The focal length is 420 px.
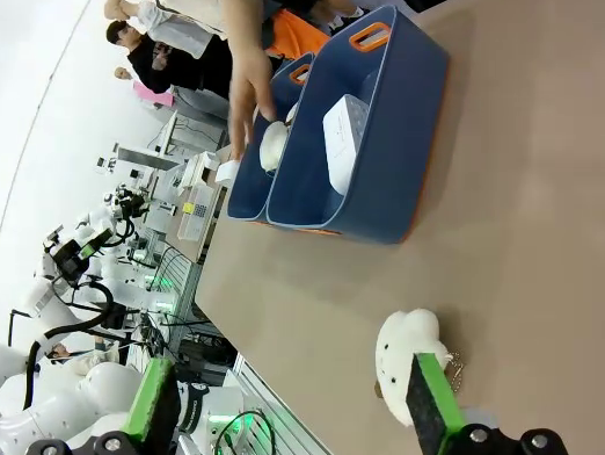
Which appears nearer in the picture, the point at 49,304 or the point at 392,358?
the point at 392,358

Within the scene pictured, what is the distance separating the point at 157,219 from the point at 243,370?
2943 millimetres

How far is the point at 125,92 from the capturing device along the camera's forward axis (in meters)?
5.128

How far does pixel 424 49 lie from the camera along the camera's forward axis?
1.441 feet

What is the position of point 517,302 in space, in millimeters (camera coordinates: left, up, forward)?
(-172, -57, 303)

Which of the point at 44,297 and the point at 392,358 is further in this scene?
the point at 44,297

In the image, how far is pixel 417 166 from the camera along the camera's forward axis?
441 millimetres

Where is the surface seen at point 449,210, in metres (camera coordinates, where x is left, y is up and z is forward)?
(-0.147, 0.018, 0.405)

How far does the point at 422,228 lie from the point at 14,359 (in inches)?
38.57

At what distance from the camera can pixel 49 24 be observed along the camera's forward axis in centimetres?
459.0

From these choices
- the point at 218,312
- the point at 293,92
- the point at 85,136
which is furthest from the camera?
the point at 85,136

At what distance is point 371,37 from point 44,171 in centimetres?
529.4

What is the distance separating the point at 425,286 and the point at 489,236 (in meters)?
0.085

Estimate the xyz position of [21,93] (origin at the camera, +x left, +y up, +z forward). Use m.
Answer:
(3.611, 1.816, 4.430)

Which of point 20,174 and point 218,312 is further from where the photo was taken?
point 20,174

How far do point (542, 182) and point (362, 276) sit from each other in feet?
0.809

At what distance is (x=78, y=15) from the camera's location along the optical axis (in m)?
4.808

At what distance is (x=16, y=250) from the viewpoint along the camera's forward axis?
437.4cm

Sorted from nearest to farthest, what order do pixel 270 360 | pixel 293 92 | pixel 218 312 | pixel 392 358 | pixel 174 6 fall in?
pixel 392 358, pixel 270 360, pixel 293 92, pixel 218 312, pixel 174 6

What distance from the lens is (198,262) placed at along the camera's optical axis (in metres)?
1.984

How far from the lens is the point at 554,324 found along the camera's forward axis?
266mm

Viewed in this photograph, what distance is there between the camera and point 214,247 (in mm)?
1092

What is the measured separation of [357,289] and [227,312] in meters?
0.439
